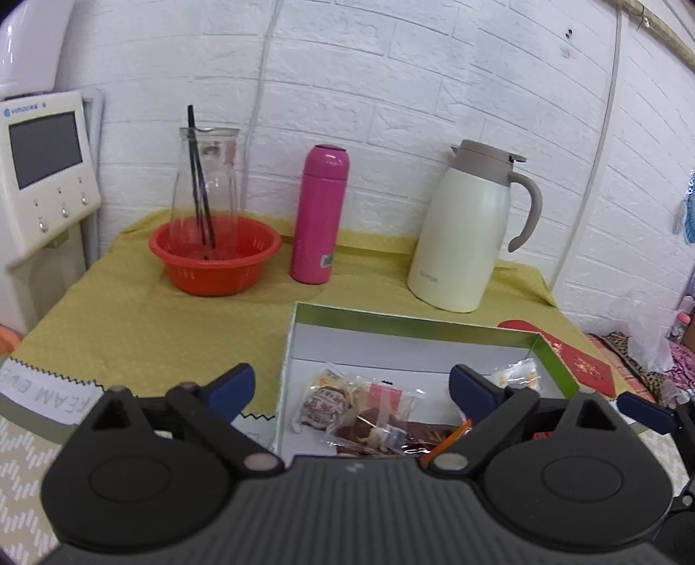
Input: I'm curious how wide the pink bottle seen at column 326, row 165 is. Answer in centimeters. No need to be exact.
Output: 6
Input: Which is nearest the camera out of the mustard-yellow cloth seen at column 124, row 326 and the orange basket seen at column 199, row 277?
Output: mustard-yellow cloth
